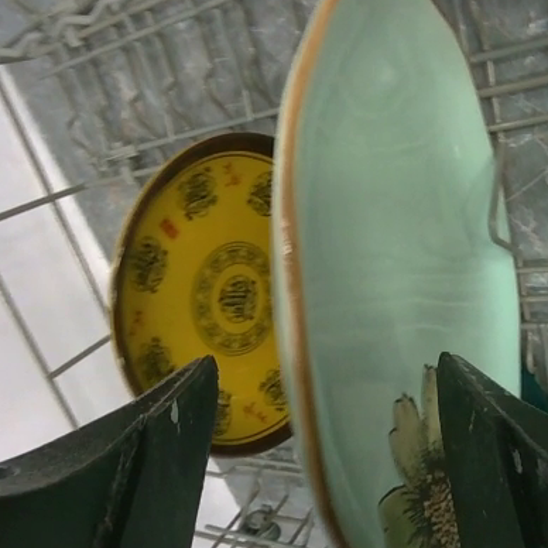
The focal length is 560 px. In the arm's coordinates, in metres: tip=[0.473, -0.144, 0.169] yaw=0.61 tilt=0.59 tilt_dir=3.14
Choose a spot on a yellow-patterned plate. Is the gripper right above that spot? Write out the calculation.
Yellow-patterned plate: pixel (191, 295)
Going straight down, the gripper lands at: (401, 281)
Error right in the picture ≈ -0.101 m
Error up in the picture ≈ -0.036 m
Picture right, in the arm's axes = (cos(yaw), sin(yaw)) = (cos(0.61), sin(0.61)) = (0.820, 0.573)
Picture up, in the arm's axes = (-sin(yaw), cos(yaw)) = (-0.573, 0.820)
Move = error right × picture right + error up × picture up = -0.101 × (0.820, 0.573) + (-0.036) × (-0.573, 0.820) = (-0.062, -0.087) m
New position = tip + move = (0.473, -0.144) + (-0.062, -0.087) = (0.411, -0.231) m
Distance to move = √((-0.062)² + (-0.087)²) = 0.107 m
Lined up (within 0.02 m)? 0.107 ≥ 0.02, so no
